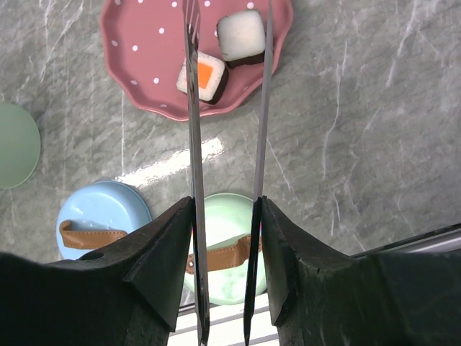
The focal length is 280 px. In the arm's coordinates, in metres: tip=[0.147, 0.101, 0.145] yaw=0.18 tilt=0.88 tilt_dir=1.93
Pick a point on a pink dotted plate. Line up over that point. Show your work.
Pink dotted plate: at (142, 30)
Spot straight below the gripper: (262, 187)
Gap right in the image ≈ -0.126 m
Gap up in the image ≈ 0.166 m
Image right, in the arm's axes = (cos(yaw), sin(yaw)) = (cos(0.18), sin(0.18)) = (0.984, 0.179)
Image up, in the arm's axes = (-sin(yaw), cos(yaw)) = (-0.179, 0.984)
Move = gap right × image right + gap up × image up = -0.126 × (0.984, 0.179) + 0.166 × (-0.179, 0.984) = (-0.154, 0.141) m
New position = tip + move = (0.147, 0.101) + (-0.154, 0.141) = (-0.007, 0.242) m
Length of the move = √((-0.154)² + 0.141²) = 0.209 m
Lined up already (within 0.02 m)? 0.209 ≥ 0.02, so no
